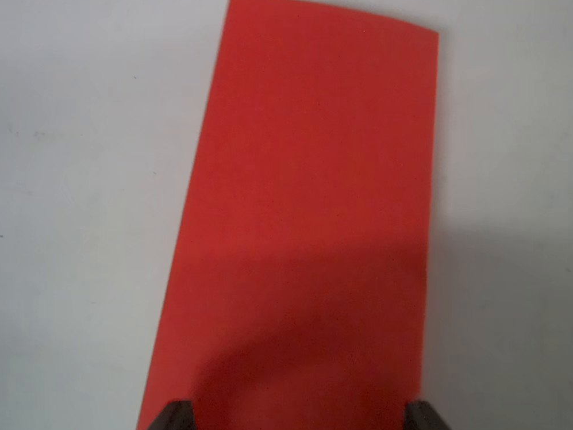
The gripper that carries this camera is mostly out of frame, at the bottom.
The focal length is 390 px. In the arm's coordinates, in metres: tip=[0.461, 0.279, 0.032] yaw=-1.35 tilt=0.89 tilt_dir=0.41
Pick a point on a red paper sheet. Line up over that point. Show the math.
Red paper sheet: pixel (289, 330)
Going straight down, the gripper lands at: (300, 418)
Error right in the image ≈ -0.002 m
Error up in the image ≈ 0.019 m
Image right, in the arm's axes = (cos(yaw), sin(yaw)) = (cos(-1.35), sin(-1.35)) = (0.219, -0.976)
Image up, in the arm's axes = (-sin(yaw), cos(yaw)) = (0.976, 0.219)
Move = error right × image right + error up × image up = -0.002 × (0.219, -0.976) + 0.019 × (0.976, 0.219) = (0.018, 0.006) m
Goal = tip + move = (0.461, 0.279) + (0.018, 0.006) = (0.479, 0.285) m
Distance to move = √(0.018² + 0.006²) = 0.019 m
Lined up before moving (within 0.02 m)? 0.019 < 0.02, so yes
